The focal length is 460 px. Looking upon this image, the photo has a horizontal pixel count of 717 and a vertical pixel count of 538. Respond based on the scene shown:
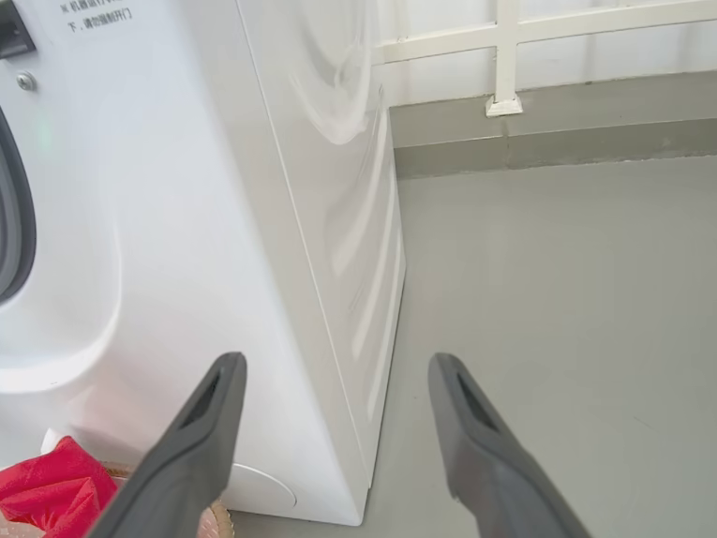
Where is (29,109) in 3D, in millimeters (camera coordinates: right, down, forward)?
(-168, -82, 222)

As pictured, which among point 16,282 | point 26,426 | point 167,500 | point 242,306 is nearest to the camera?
point 167,500

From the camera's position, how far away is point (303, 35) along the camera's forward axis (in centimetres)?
29.4

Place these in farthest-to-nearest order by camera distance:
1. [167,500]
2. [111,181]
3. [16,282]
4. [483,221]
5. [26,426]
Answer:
[483,221]
[26,426]
[16,282]
[111,181]
[167,500]

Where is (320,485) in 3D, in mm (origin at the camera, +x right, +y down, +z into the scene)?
(-34, 188, 388)

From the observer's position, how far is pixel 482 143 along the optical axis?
3.165ft

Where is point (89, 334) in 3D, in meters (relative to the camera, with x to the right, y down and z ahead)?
(-0.200, 0.048, 0.324)

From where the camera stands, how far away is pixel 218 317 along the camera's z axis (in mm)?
271

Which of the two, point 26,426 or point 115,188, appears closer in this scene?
point 115,188

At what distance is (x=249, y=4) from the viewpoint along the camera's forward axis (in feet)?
0.721

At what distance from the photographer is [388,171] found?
62.0cm

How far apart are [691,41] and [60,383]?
1319mm

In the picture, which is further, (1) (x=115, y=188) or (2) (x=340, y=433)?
(2) (x=340, y=433)

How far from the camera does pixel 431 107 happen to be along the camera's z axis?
1102mm

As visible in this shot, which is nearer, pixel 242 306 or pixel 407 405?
pixel 242 306

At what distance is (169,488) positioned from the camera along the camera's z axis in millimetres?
67

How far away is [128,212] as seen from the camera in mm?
233

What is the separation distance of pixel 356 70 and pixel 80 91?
0.301 metres

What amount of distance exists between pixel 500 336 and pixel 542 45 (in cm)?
78.1

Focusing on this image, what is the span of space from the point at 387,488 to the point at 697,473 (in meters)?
0.297

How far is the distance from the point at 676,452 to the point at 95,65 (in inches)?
22.74

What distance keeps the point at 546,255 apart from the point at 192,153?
0.660 m

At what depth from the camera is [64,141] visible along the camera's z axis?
0.231m
